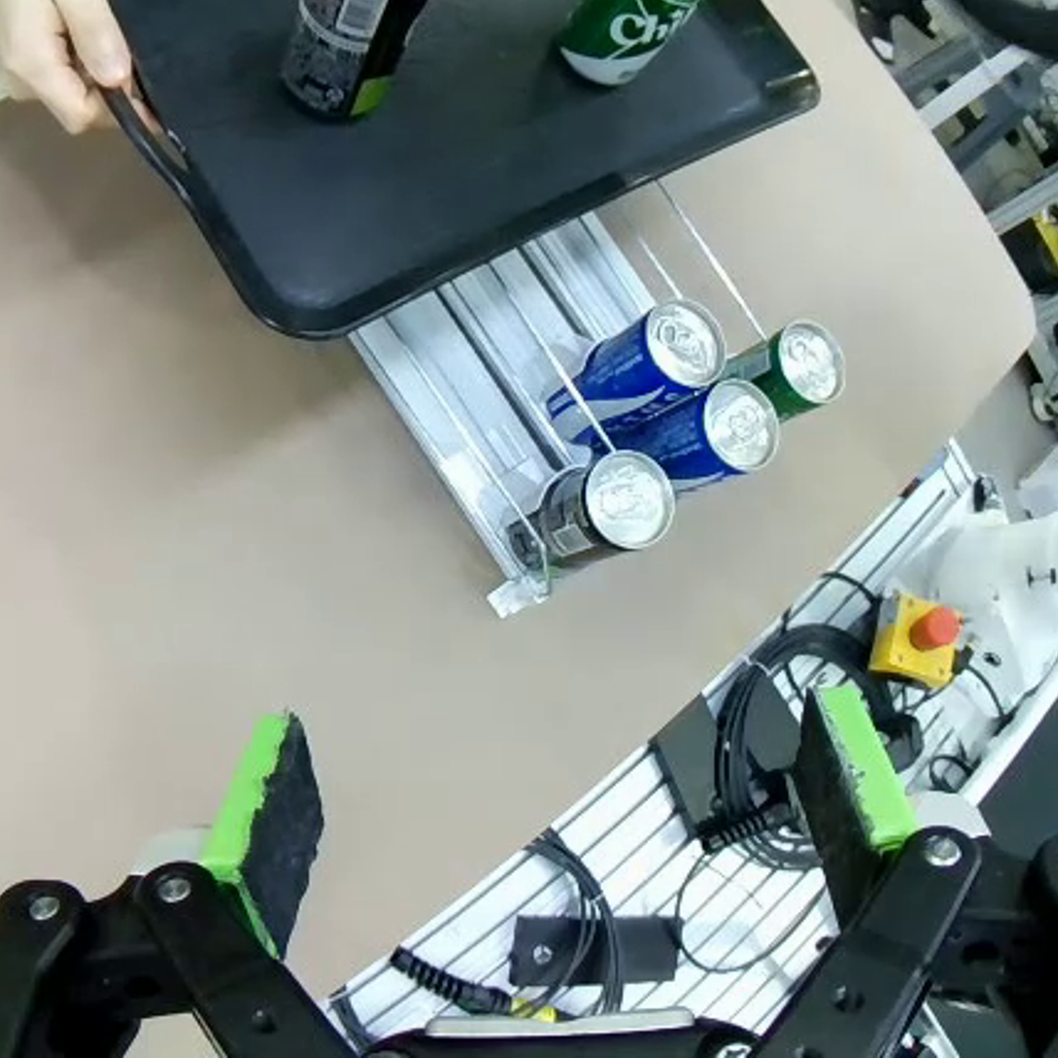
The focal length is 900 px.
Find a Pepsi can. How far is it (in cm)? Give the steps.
Position in the image: (663, 359)
Opposite edges: (613, 337), (657, 412)
Size in pixels = √((657 − 613)² + (412 − 337)²) = 87 px
True size ≈ 4.9 cm
Depth = focal length × true size / size in pixels = 900 × 4.9 / 87 = 50.7 cm
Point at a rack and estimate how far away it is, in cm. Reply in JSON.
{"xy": [470, 359], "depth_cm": 58.0}
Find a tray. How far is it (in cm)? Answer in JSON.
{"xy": [332, 223], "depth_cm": 41.9}
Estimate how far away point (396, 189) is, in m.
0.43
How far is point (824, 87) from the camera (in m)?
0.80
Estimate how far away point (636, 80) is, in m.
0.50
